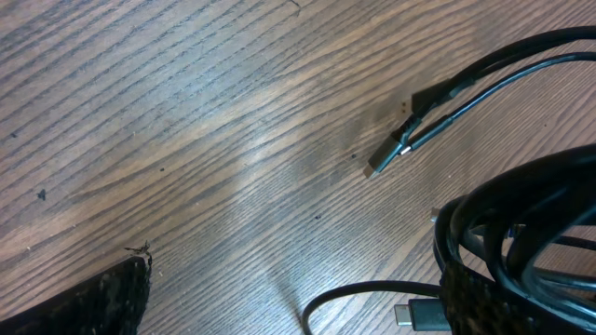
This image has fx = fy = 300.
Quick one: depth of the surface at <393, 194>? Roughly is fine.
About 24 centimetres.
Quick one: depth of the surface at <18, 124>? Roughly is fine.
About 16 centimetres.
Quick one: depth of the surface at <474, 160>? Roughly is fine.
About 26 centimetres.
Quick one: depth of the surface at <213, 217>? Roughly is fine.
About 20 centimetres.
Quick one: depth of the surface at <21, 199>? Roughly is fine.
About 16 centimetres.
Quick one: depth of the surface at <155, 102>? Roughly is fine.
About 18 centimetres.
